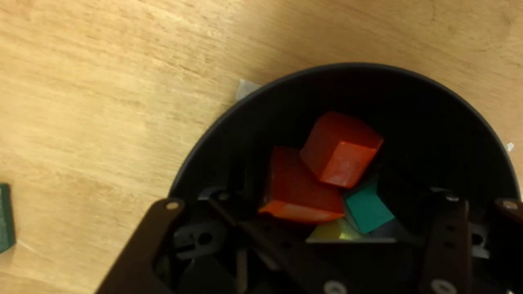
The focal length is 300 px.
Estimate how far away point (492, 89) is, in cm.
20.0
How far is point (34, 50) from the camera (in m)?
0.171
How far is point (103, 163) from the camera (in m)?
0.184
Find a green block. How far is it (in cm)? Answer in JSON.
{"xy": [6, 211], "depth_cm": 17.8}
